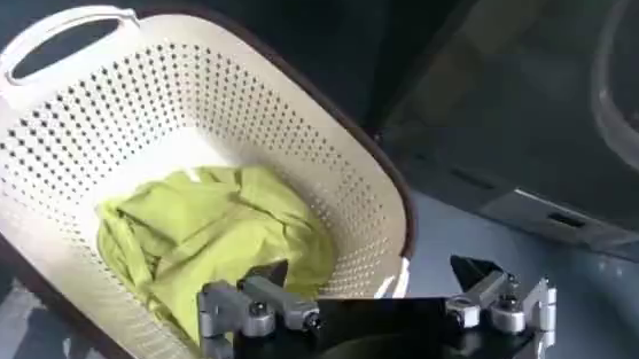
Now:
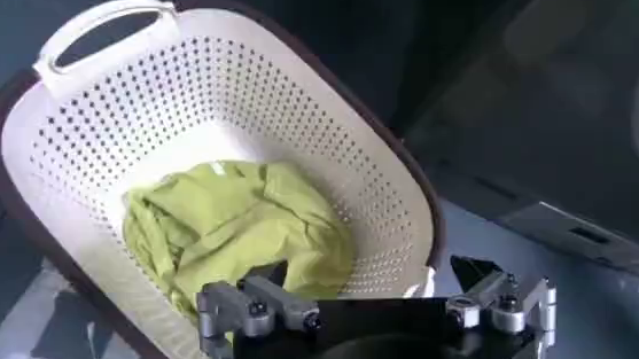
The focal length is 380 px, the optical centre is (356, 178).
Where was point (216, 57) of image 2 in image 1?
[183, 64]
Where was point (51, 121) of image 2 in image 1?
[11, 134]
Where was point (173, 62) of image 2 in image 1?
[139, 70]
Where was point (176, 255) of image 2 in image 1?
[152, 264]
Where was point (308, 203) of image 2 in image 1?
[284, 204]
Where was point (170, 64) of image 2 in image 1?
[136, 72]
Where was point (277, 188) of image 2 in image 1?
[252, 191]
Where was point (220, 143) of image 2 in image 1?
[194, 150]
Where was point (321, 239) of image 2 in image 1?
[300, 239]
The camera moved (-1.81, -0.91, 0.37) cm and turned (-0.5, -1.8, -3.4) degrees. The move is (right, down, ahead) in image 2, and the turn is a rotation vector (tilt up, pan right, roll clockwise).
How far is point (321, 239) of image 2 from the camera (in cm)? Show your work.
Same point in image 1: (300, 239)
Lens distortion: small
Corrected for the turn = (300, 239) rotated by (0.5, 1.8, 3.4) degrees = (309, 232)
Disparity in x = 309 - 321 = -12 px
Pixels from centre = 309 - 356 = -47 px
Depth = (focal length × move right - pixels from centre × move ahead) / disparity = (380 × (-1.81) - (-47) × 0.37) / (-12) = (-687.8 - (-17.39)) / (-12) = -670.41 / (-12) = 55.9 cm
